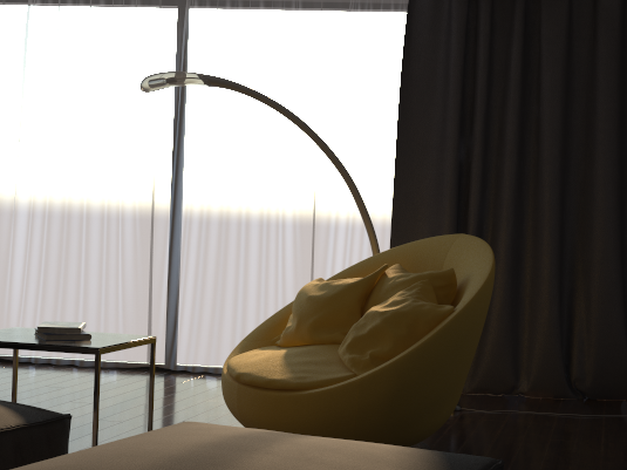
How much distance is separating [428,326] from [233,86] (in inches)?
75.3

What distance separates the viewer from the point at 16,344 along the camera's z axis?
12.1 ft

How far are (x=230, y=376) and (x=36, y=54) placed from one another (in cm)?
346

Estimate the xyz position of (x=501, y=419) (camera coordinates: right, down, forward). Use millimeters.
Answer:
(1024, 1008, 5568)

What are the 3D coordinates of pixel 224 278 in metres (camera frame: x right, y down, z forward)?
(-0.59, 0.29, 6.92)

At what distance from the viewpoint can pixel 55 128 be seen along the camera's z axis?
711cm

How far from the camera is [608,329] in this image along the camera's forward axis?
614 cm

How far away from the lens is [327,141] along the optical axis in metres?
6.80

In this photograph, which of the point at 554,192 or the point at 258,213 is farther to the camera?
the point at 258,213

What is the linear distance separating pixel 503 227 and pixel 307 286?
1.62m

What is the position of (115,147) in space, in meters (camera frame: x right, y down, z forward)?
(-1.32, -0.59, 7.09)

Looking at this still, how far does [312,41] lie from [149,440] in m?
4.45

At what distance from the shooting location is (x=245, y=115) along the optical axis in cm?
695

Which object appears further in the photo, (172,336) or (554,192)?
(172,336)

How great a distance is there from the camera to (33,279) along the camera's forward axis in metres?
7.20

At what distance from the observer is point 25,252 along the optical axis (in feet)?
23.7

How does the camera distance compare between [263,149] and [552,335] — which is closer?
[552,335]

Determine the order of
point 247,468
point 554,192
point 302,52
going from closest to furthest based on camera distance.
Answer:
point 247,468
point 554,192
point 302,52

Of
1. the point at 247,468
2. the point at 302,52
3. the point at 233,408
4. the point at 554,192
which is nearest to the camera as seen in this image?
the point at 247,468

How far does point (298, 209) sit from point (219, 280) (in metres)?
0.71

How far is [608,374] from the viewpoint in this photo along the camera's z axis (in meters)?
6.21

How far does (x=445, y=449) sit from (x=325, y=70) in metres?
2.97

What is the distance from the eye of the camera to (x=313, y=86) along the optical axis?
6809 millimetres
